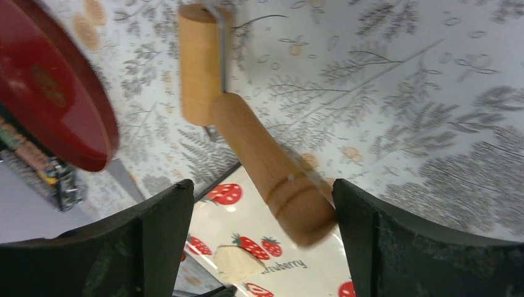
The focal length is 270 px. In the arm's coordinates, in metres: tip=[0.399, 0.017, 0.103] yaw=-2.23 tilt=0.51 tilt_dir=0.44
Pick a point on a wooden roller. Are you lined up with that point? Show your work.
Wooden roller: pixel (303, 210)
Where the gripper would land: (268, 176)
Gap right in the picture: about 0.026 m
Gap up in the picture: about -0.004 m
Picture right, in the arm's axes = (cos(yaw), sin(yaw)) = (cos(-2.23), sin(-2.23)) = (-0.612, -0.790)
Picture up, in the arm's axes = (-sin(yaw), cos(yaw)) = (0.790, -0.612)
Move = gap right * picture right + gap up * picture up = 0.026 * (-0.612, -0.790) + (-0.004) * (0.790, -0.612) = (-0.019, -0.018) m
Goal = tip + move = (0.399, 0.017) + (-0.019, -0.018) = (0.380, -0.001) m
Distance to move = sqrt((-0.019)^2 + (-0.018)^2) = 0.026 m
Lined up (within 0.02 m)? 0.026 >= 0.02, so no
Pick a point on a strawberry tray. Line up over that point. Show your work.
Strawberry tray: pixel (233, 221)
Where the gripper would land: (268, 176)
Gap right in the picture: about -0.104 m
Gap up in the picture: about -0.208 m
Picture right, in the arm's axes = (cos(yaw), sin(yaw)) = (cos(-2.23), sin(-2.23)) = (-0.612, -0.790)
Picture up, in the arm's axes = (-sin(yaw), cos(yaw)) = (0.790, -0.612)
Move = gap right * picture right + gap up * picture up = -0.104 * (-0.612, -0.790) + (-0.208) * (0.790, -0.612) = (-0.101, 0.209) m
Goal = tip + move = (0.399, 0.017) + (-0.101, 0.209) = (0.298, 0.226) m
Distance to move = sqrt((-0.101)^2 + 0.209^2) = 0.232 m
Already lined up (within 0.02 m)? 0.232 >= 0.02, so no
